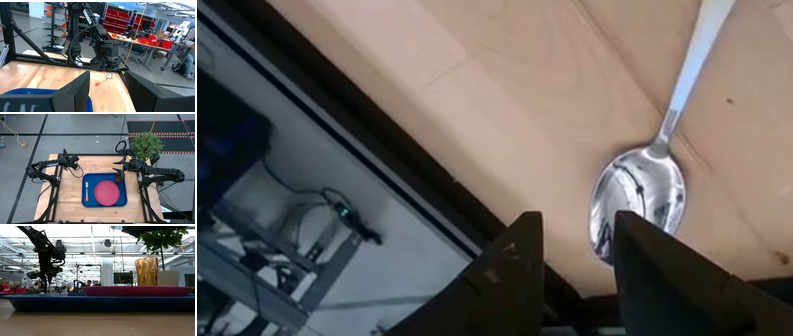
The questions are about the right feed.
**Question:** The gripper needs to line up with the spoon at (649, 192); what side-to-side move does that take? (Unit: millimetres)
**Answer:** right: 25 millimetres

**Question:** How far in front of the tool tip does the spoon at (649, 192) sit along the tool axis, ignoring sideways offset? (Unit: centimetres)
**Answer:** 5.6 centimetres

